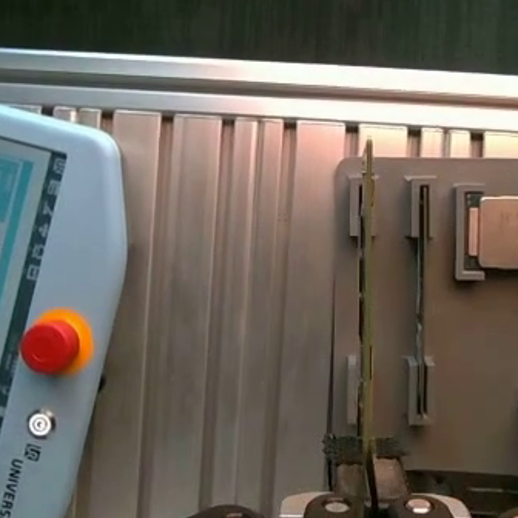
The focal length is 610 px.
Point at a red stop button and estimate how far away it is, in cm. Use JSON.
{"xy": [51, 343], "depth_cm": 33.1}
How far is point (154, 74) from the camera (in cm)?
39.2
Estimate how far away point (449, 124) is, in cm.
39.0
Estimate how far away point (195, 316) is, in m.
0.389
